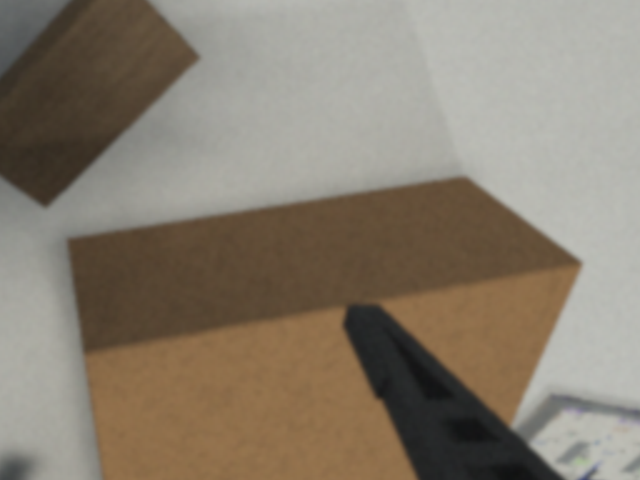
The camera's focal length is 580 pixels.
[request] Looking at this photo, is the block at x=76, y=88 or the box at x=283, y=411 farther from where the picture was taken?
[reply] the box
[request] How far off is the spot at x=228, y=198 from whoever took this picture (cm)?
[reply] 19.1 centimeters
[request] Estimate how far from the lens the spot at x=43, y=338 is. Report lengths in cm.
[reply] 19.1 centimeters
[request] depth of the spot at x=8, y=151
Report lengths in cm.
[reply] 13.0 centimeters
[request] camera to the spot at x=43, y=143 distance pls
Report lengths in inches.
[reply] 5.3 inches
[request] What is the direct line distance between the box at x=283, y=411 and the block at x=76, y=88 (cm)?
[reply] 11.1 centimeters
